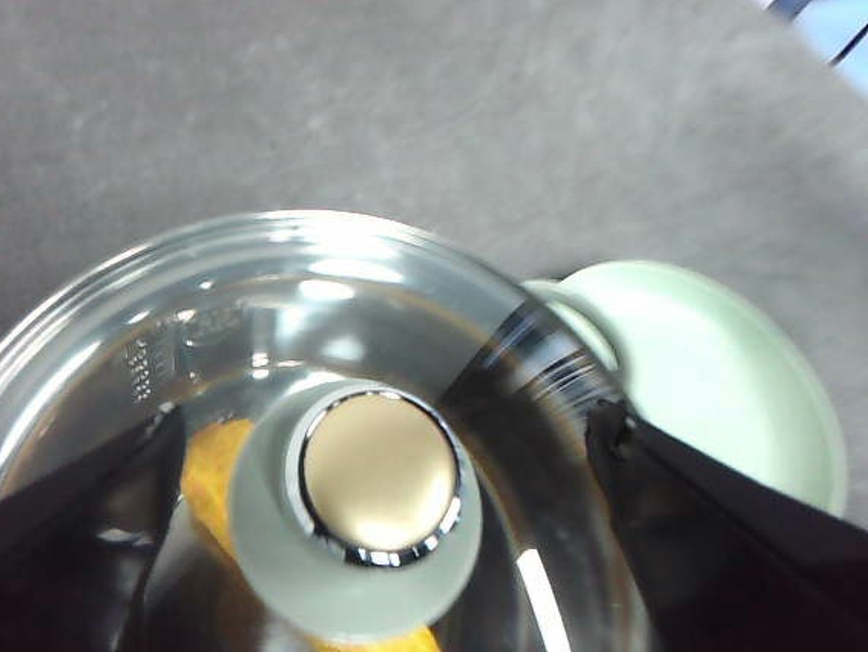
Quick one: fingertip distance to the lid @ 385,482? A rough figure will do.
5 cm
